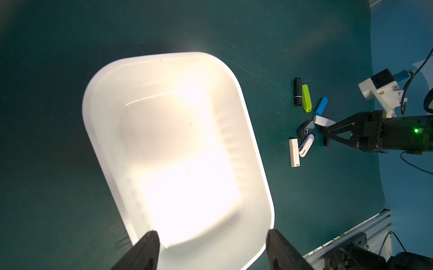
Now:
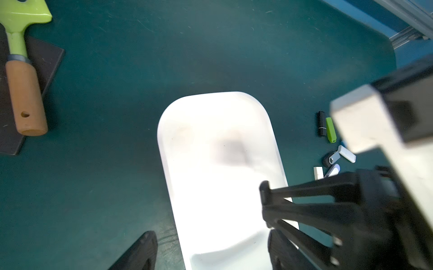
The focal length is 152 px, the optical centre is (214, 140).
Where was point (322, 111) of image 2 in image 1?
[299, 78]
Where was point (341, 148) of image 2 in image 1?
[316, 117]
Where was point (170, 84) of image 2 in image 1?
[108, 44]
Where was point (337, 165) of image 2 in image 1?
[311, 135]
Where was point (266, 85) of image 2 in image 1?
[238, 46]
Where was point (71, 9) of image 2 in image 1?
out of view
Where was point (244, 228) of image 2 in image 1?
[218, 210]
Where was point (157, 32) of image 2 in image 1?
out of view
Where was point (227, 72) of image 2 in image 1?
[189, 28]
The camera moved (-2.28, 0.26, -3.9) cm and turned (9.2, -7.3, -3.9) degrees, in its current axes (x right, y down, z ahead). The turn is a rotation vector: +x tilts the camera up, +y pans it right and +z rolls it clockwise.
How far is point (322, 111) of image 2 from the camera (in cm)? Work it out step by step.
Same point in image 1: (299, 78)
Lens distortion: small
Corrected for the turn = (299, 78) rotated by (-9.2, 7.3, 3.9) degrees = (325, 108)
Disparity in x = 325 - 322 = 3 px, too small to triangulate
Estimated depth ≈ 35.2 cm
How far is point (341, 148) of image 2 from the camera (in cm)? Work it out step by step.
Same point in image 1: (316, 117)
Lens distortion: small
Corrected for the turn = (316, 117) rotated by (-9.2, 7.3, 3.9) degrees = (347, 149)
Disparity in x = 347 - 341 = 6 px, too small to triangulate
Estimated depth ≈ 36.0 cm
